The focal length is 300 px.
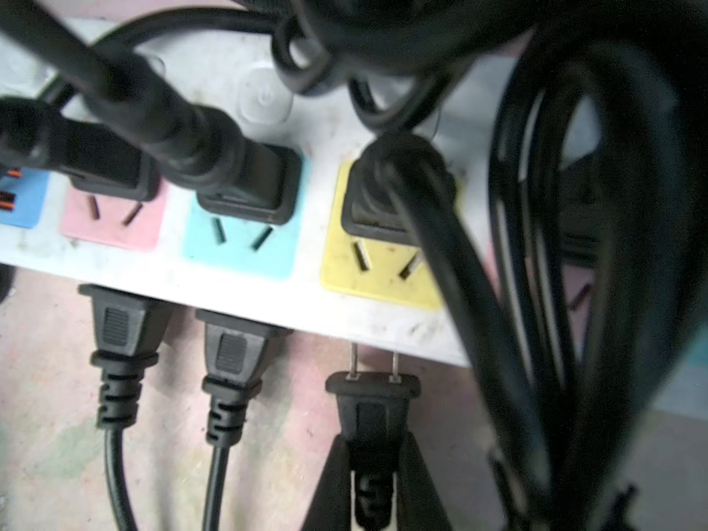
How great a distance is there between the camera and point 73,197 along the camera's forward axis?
9.7cm

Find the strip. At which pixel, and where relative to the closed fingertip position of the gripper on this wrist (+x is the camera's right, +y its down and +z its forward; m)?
(307, 294), offset (-0.017, -0.045, -0.010)

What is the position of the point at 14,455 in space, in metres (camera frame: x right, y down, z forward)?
(-0.142, 0.074, 0.128)

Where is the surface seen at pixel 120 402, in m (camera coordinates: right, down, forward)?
(-0.077, 0.042, 0.100)

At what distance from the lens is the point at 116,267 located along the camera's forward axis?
0.307ft

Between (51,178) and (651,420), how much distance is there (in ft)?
0.68

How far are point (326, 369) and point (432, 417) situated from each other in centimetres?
4.1

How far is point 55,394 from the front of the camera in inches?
5.02

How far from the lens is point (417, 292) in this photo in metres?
0.08

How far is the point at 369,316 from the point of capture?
81 millimetres

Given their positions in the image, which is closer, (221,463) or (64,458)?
(221,463)

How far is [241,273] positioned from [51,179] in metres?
0.07

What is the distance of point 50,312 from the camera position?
13.1 centimetres

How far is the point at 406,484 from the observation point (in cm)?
6.9

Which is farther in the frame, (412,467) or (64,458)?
(64,458)

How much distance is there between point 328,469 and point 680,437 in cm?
11.3

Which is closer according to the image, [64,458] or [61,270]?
[61,270]

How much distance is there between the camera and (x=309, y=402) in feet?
0.36

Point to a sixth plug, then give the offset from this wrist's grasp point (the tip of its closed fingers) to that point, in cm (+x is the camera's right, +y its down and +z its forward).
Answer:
[370, 405], offset (0.1, -1.7, -1.3)
